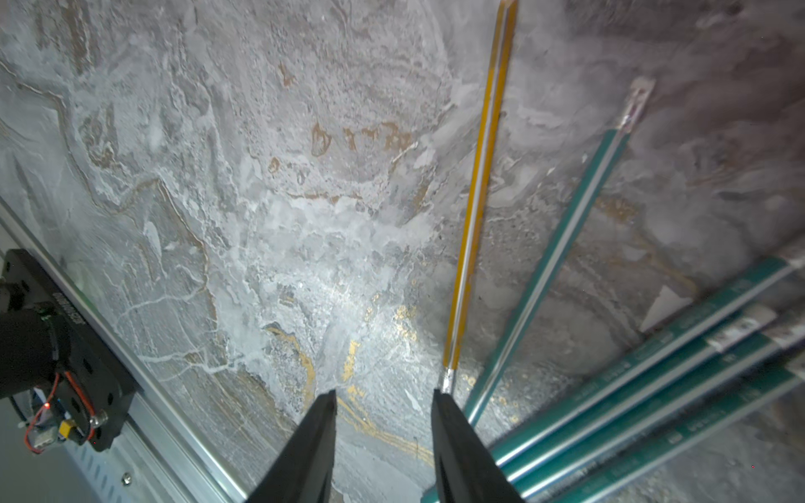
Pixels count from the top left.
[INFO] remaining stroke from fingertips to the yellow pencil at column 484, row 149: 7.2 cm
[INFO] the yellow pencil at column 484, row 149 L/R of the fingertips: Right
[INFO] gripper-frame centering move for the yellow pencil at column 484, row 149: Right 4.4 cm, up 6.8 cm
